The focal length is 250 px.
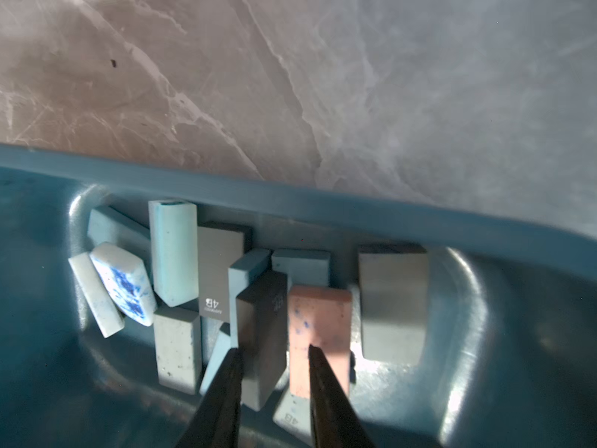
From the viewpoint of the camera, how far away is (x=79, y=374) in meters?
0.15

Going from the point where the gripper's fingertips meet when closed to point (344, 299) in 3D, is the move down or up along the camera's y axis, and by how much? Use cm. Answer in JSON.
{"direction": "up", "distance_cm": 2.3}

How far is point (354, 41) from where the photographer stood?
9.6cm

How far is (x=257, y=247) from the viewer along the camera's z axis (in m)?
0.12

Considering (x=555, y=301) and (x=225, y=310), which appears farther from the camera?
(x=225, y=310)

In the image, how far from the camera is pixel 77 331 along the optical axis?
0.500 ft

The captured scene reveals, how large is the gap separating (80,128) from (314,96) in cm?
13.0

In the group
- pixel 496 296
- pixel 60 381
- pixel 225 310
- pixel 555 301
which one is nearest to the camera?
pixel 555 301

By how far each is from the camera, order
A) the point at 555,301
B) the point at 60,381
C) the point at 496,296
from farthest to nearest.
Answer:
the point at 60,381 > the point at 496,296 > the point at 555,301

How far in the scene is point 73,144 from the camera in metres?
0.13

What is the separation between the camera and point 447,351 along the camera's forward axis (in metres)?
0.11

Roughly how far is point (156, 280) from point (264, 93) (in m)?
0.10

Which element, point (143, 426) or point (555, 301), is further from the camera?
point (143, 426)

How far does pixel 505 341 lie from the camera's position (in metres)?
0.10

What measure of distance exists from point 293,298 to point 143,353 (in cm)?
12.1

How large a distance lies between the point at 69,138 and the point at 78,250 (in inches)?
2.42

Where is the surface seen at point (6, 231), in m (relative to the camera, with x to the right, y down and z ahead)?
(-0.144, 0.004, 0.111)

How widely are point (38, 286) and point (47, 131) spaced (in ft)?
0.27

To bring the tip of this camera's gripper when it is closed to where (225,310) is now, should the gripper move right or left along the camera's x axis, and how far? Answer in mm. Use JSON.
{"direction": "left", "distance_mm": 27}

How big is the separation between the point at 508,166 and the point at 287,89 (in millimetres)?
86

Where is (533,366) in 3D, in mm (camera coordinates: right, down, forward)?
(75, 43, 90)

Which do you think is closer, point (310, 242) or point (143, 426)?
point (310, 242)

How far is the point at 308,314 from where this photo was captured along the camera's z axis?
9.9 centimetres

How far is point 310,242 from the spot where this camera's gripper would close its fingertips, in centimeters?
4.6

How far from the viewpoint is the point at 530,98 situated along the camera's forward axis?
0.09 meters

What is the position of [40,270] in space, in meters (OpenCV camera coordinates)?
(-0.146, 0.025, 0.129)

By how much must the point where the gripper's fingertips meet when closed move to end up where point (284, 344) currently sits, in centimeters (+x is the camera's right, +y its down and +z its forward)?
(0.2, -0.1, 1.1)
